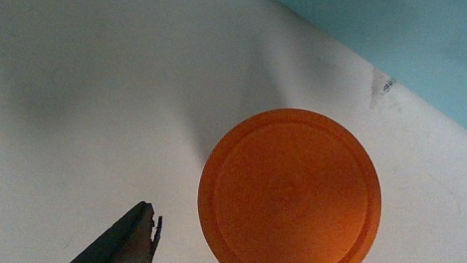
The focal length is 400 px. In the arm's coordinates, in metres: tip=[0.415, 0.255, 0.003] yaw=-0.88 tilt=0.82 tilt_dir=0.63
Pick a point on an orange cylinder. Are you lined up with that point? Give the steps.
Orange cylinder: at (289, 202)
Where the gripper would land if lowered vertically: (297, 205)
Error right in the image ≈ -0.002 m
Error up in the image ≈ 0.001 m
Image right, in the arm's axes = (cos(yaw), sin(yaw)) = (cos(-0.88), sin(-0.88)) = (0.637, -0.771)
Image up, in the arm's axes = (-sin(yaw), cos(yaw)) = (0.771, 0.637)
Move = error right · image right + error up · image up = -0.002 · (0.637, -0.771) + 0.001 · (0.771, 0.637) = (-0.001, 0.002) m
Goal = tip + move = (0.415, 0.255) + (-0.001, 0.002) = (0.414, 0.257) m
Length of the move = √((-0.001)² + 0.002²) = 0.002 m
Lined up (within 0.02 m)? 0.002 < 0.02, so yes
